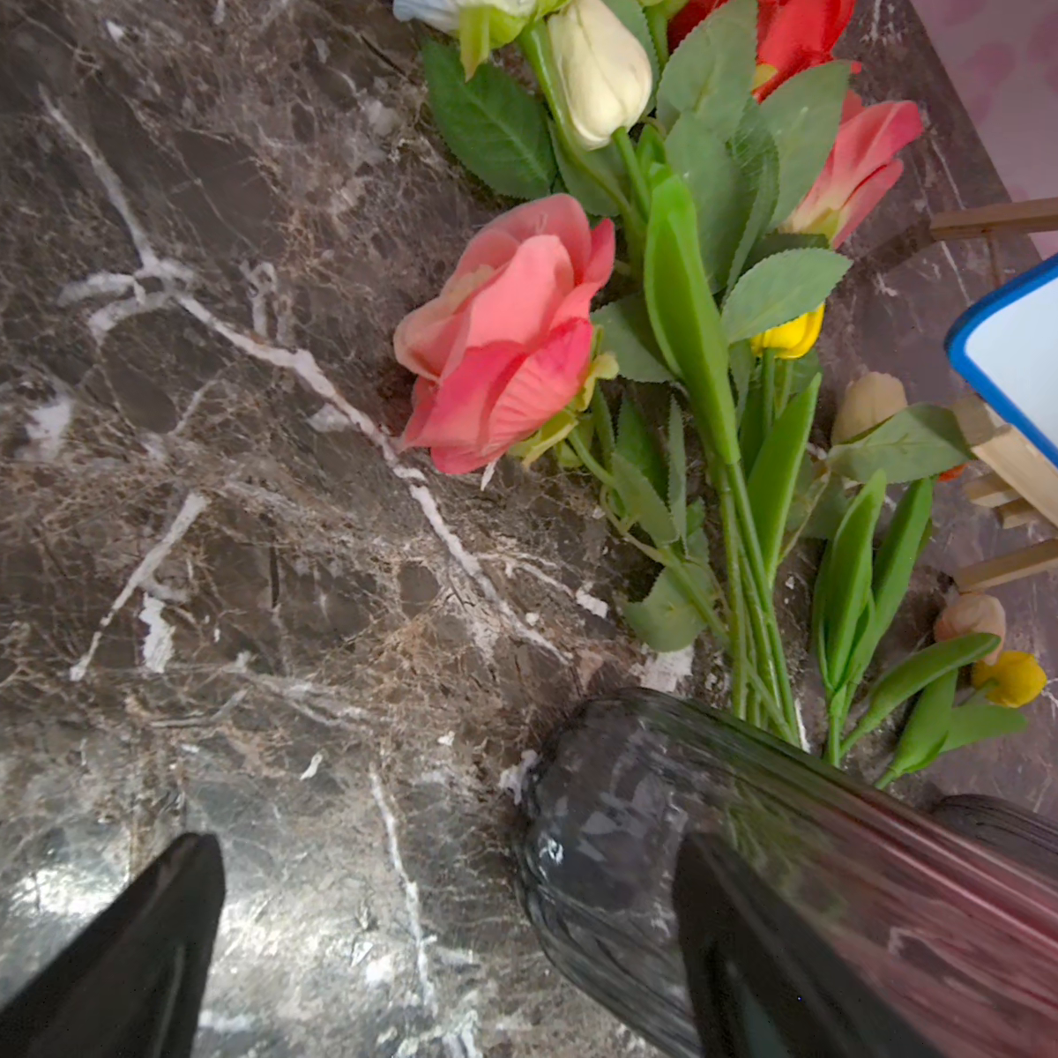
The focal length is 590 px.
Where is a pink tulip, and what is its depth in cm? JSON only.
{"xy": [493, 343], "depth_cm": 16.6}
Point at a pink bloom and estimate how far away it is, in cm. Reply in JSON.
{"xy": [863, 167], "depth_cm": 25.3}
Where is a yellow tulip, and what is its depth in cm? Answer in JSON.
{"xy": [1009, 681], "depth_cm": 39.8}
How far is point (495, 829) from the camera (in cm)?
21.8
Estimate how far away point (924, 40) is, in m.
0.39
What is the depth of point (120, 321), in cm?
16.0
